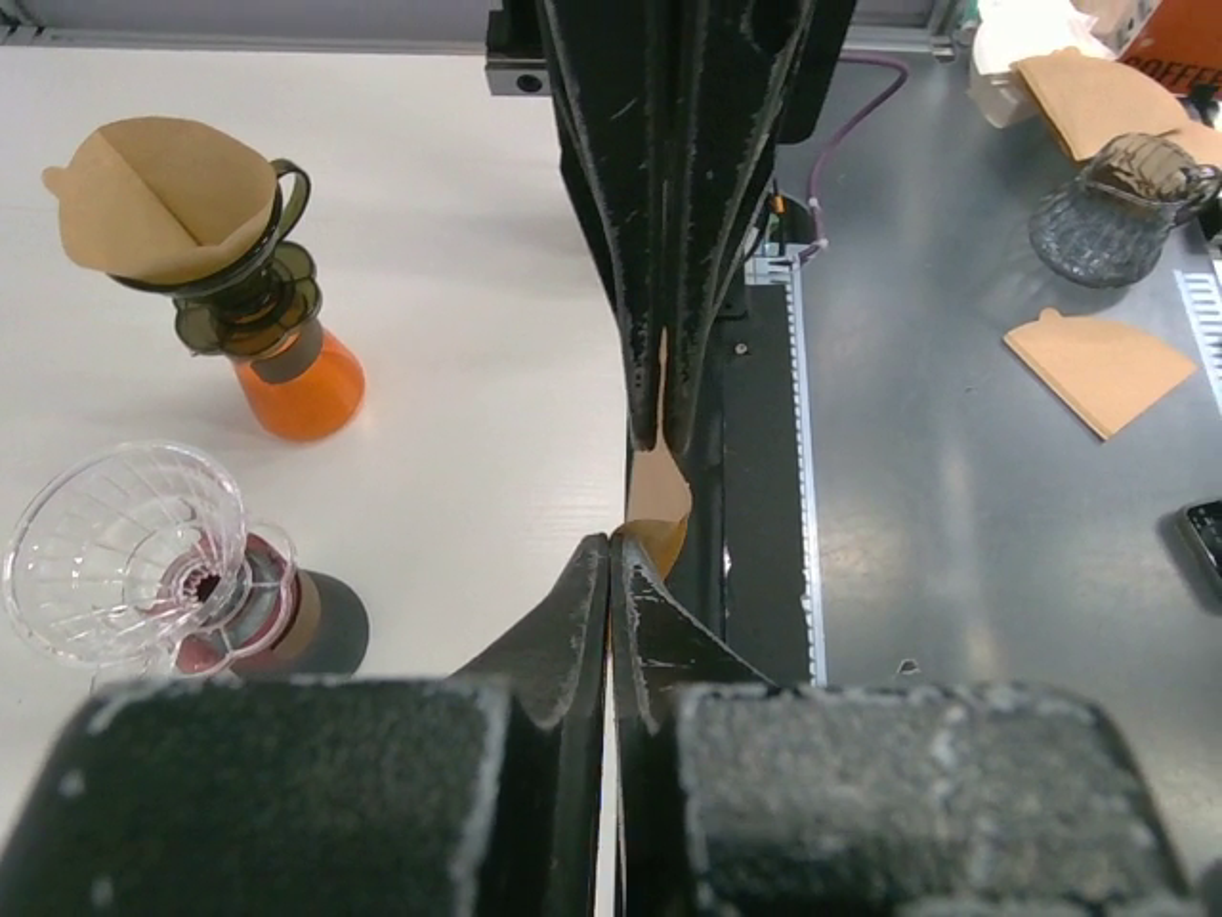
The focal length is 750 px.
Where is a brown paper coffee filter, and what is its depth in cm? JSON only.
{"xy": [167, 199], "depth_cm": 43.4}
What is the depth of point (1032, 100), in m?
0.689
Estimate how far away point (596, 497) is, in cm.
56.6
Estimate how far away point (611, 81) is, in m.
0.121
